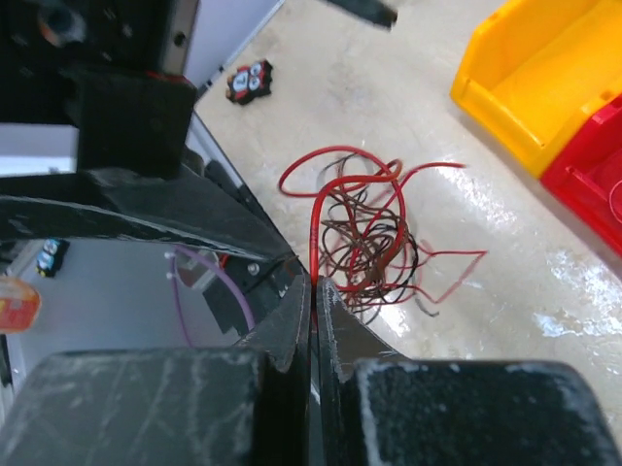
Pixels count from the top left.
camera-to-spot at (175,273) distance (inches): 20
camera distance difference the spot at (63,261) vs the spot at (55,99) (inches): 20
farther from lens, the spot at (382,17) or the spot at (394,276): spot at (394,276)
